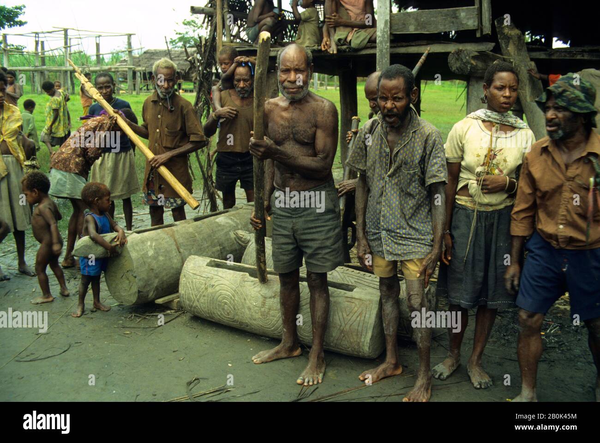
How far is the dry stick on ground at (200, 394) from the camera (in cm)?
357.2
